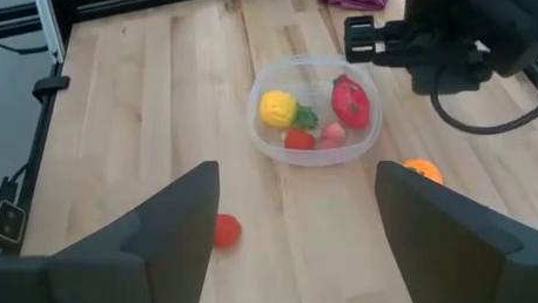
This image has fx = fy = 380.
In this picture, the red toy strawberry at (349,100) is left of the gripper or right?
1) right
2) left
1) right
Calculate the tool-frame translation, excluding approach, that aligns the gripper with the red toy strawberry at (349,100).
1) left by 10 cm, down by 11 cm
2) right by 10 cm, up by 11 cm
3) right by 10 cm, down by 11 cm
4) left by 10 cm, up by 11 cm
3) right by 10 cm, down by 11 cm
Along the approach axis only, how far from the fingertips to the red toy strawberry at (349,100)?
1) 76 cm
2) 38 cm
2) 38 cm
